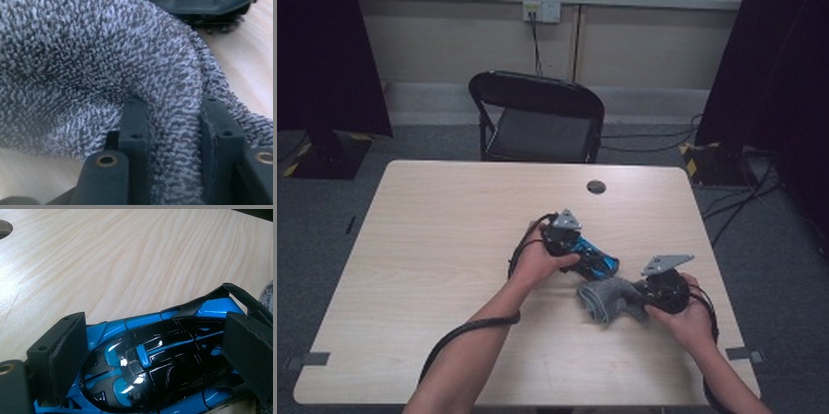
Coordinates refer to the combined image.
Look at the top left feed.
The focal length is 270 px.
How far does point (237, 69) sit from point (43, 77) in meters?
0.093

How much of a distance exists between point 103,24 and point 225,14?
6.7cm

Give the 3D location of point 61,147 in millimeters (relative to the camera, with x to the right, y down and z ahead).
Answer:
(-26, 15, 94)

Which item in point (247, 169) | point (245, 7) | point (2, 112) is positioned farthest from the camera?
point (245, 7)

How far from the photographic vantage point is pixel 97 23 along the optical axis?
8.6 centimetres

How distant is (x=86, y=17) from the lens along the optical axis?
0.283ft

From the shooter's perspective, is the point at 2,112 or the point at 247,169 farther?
the point at 2,112

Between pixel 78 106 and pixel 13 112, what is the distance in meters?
0.020

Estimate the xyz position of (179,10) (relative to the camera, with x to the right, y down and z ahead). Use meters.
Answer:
(0.018, -0.038, 0.113)

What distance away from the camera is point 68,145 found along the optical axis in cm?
9.4

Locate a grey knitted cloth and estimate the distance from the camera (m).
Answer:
(87, 69), 0.089 m

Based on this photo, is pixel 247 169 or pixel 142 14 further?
pixel 142 14

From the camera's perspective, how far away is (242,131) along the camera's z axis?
0.074 metres

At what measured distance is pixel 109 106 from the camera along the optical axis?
9.4cm

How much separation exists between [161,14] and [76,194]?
2.42 inches

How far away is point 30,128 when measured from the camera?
0.091 meters

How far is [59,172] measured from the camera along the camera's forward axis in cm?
11.9

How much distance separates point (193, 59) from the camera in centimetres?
9.1
